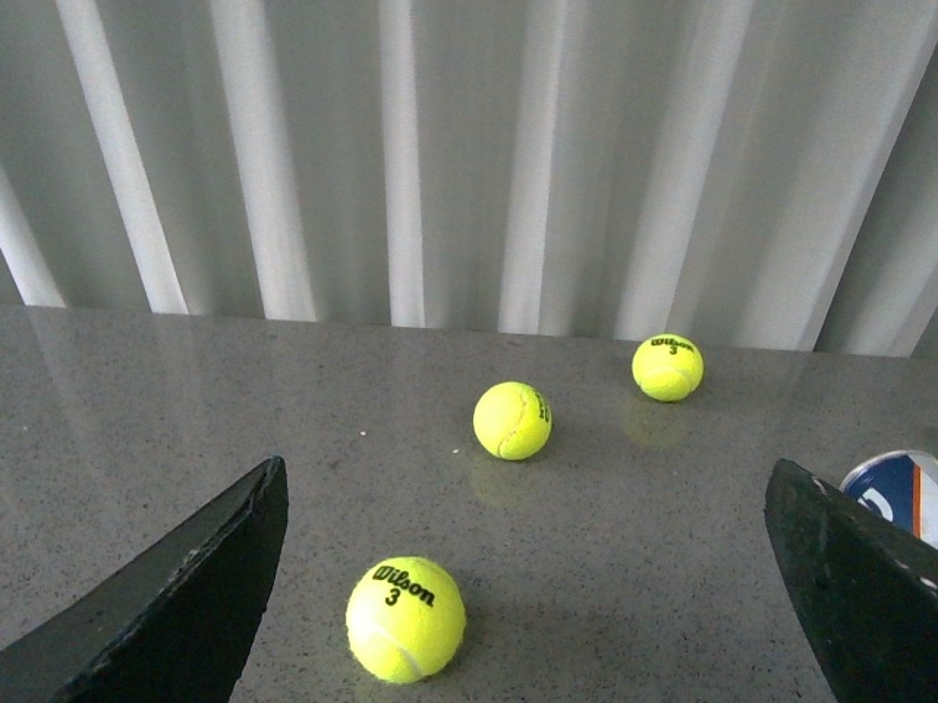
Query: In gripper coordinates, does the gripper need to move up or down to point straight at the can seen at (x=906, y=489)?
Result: Down.
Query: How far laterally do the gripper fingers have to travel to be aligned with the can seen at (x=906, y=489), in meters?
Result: Right: 0.244 meters.
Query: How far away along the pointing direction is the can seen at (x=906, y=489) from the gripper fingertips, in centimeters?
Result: 17.4 centimeters.
